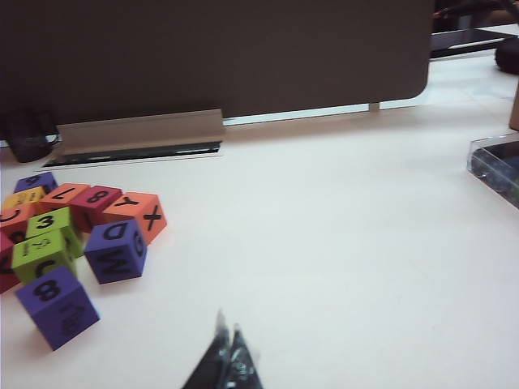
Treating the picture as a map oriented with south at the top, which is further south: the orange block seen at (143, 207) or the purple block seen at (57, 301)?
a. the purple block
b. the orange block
b.
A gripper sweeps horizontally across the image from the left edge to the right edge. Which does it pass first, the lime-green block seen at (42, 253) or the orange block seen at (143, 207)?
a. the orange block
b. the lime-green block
b.
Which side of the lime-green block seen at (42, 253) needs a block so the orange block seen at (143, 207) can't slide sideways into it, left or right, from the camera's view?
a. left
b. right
b.
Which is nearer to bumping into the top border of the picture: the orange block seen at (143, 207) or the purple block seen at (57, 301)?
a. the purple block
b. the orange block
b.
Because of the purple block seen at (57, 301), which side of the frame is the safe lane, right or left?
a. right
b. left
a.
